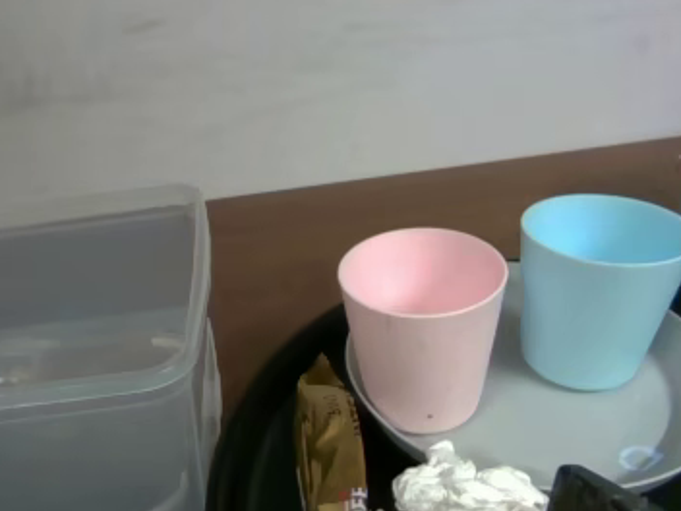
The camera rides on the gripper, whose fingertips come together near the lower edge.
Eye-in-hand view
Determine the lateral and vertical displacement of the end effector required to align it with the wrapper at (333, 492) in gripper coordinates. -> right 3.6 cm; down 12.2 cm
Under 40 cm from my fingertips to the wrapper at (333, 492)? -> yes
